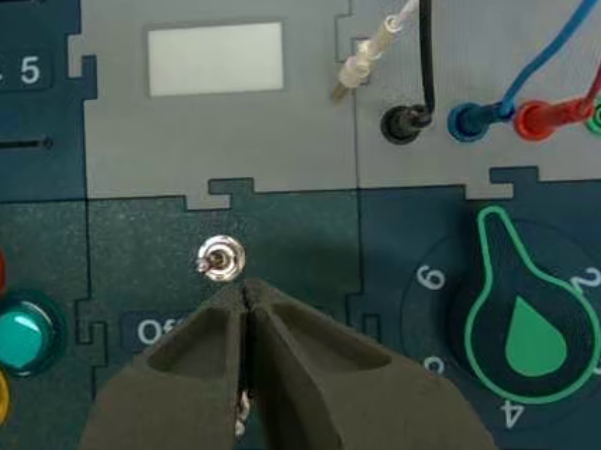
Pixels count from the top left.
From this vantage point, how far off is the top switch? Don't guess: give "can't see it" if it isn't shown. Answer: roughly 22 cm
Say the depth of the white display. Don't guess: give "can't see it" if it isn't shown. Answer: roughly 22 cm
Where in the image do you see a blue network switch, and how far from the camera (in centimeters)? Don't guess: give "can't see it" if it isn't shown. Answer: can't see it
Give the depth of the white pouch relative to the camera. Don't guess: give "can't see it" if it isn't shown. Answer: can't see it
